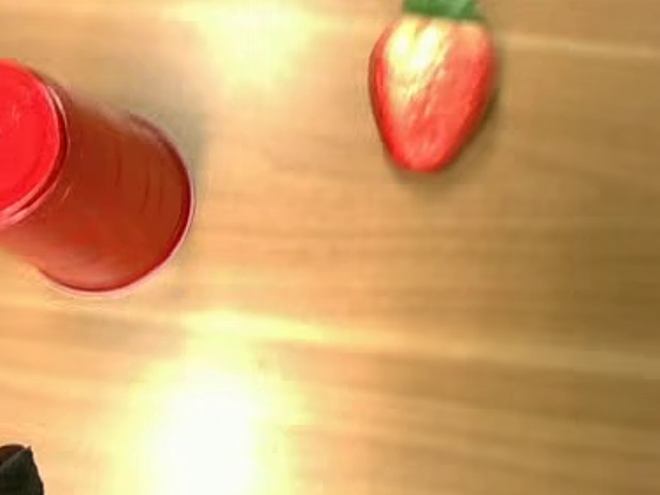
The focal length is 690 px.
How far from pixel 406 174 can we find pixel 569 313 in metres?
0.108

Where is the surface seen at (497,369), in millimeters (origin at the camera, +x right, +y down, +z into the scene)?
(83, 61, 338)

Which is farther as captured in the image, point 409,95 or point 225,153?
point 225,153

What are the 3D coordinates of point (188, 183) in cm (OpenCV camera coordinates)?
(-7.3, -3.3, 36.1)

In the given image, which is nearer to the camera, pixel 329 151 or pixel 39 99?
pixel 39 99

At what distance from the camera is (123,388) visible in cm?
34.8

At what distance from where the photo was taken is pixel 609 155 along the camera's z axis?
349 mm

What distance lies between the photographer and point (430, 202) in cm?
35.2

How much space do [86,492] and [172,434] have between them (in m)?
0.051

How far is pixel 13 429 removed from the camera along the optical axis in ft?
1.146

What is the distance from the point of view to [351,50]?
0.365 meters

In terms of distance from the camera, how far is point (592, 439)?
330 millimetres

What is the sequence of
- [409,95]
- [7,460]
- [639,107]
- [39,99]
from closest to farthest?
[7,460]
[39,99]
[409,95]
[639,107]

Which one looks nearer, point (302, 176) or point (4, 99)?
point (4, 99)

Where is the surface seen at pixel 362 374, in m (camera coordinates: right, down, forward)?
(0.016, 0.063, 0.342)

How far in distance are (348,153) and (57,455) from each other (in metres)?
0.211

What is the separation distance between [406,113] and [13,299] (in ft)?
0.725

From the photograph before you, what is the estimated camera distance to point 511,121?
0.355 meters

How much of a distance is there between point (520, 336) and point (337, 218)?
109 millimetres

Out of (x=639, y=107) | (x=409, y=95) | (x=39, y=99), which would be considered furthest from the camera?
(x=639, y=107)

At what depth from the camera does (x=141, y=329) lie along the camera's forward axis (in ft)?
1.155

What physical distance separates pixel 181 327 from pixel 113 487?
85 millimetres

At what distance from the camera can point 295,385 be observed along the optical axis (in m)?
0.343
